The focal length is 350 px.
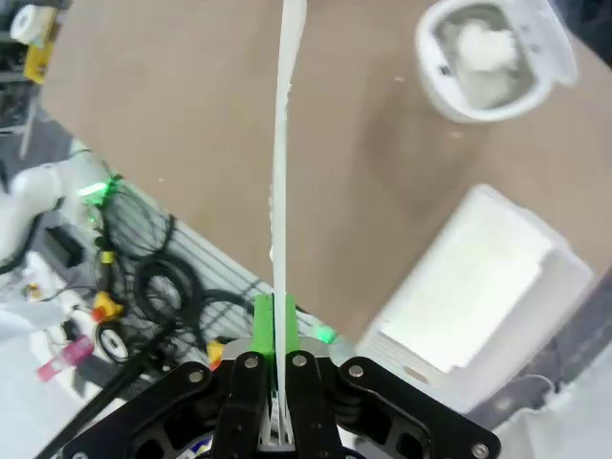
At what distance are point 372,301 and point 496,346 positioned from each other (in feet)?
0.690

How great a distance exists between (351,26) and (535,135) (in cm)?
29.3

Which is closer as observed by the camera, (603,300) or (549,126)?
(549,126)

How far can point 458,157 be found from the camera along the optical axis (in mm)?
429

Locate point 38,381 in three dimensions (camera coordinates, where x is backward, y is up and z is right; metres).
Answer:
(-1.025, -0.581, -1.091)

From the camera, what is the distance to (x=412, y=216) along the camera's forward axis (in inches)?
18.53

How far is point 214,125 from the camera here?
0.519 m

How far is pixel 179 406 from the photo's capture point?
86mm

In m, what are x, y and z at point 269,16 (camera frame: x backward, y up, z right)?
(-0.445, 0.331, -0.056)

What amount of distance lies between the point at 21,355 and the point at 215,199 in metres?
1.267

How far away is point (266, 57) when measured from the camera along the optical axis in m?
0.465

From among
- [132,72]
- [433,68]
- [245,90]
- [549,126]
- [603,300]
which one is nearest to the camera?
[433,68]

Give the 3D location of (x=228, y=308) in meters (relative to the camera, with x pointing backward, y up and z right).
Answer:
(-0.779, -0.161, -0.182)

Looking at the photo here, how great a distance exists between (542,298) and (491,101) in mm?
288

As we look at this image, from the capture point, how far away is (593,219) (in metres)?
0.386

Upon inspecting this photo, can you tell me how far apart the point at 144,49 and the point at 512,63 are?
0.578 m

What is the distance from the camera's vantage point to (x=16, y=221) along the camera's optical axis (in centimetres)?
54.0

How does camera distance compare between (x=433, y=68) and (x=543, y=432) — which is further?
(x=543, y=432)

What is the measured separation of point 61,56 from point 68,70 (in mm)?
52

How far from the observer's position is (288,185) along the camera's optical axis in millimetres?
511

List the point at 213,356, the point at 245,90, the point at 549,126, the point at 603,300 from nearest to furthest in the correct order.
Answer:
1. the point at 549,126
2. the point at 245,90
3. the point at 213,356
4. the point at 603,300

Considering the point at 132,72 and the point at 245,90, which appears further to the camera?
the point at 132,72

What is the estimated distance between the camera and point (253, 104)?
0.491 metres
